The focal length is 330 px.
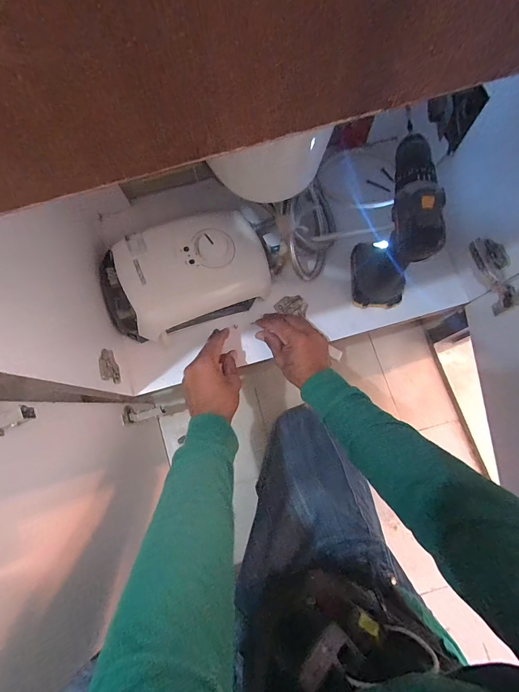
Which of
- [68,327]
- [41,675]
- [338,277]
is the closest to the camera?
[41,675]

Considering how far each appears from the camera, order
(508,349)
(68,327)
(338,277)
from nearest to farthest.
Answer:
(508,349) < (68,327) < (338,277)

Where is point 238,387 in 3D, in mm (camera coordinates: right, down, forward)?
(-31, 61, 489)

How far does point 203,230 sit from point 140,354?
0.239 m

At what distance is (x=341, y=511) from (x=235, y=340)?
0.316m

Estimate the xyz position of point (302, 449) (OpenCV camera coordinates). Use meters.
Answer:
(0.075, 0.179, 0.575)

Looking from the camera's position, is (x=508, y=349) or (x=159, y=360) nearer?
(x=508, y=349)

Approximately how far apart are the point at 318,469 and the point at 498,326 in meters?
0.354

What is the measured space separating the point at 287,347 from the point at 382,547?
0.308 m

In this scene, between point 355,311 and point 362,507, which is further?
point 355,311

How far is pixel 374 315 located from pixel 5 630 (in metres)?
0.623

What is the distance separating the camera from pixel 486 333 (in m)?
0.534

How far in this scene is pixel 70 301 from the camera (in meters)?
0.561

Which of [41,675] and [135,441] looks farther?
[135,441]

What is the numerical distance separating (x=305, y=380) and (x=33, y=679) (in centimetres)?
44.0

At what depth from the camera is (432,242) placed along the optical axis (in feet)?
1.326

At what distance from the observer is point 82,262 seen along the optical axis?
0.569 meters

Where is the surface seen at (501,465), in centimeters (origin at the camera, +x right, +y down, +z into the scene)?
(38.2, 18.9, 52.4)

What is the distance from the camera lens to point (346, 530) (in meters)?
0.459

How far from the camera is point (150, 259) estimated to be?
20.22 inches

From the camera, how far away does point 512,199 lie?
1.560 feet

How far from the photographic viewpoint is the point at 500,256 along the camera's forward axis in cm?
48.9

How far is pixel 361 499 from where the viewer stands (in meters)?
0.518
